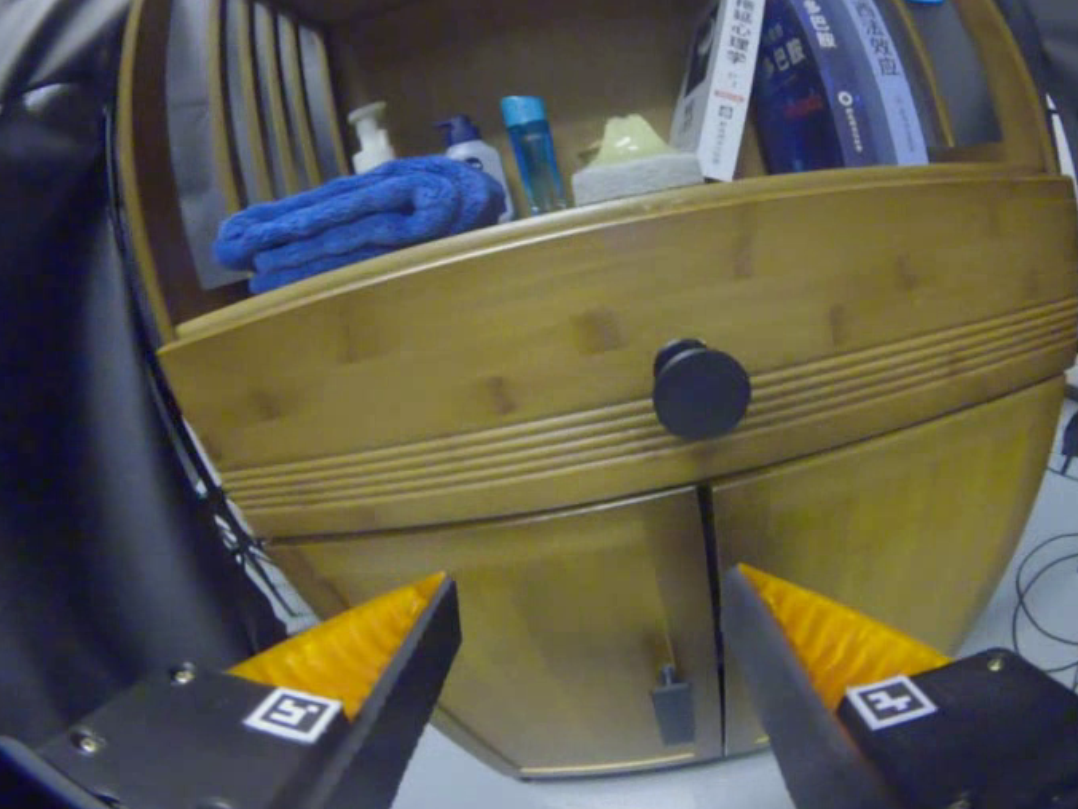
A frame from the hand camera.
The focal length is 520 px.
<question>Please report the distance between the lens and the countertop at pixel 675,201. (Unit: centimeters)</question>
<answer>20.7 centimeters</answer>
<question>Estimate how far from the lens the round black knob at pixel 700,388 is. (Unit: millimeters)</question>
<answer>201 millimeters</answer>
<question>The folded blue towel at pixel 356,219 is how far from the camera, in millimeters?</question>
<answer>259 millimeters</answer>
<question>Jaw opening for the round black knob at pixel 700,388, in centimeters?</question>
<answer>4.0 centimeters</answer>
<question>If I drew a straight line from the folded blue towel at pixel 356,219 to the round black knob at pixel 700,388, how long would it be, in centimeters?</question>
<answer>21.3 centimeters</answer>
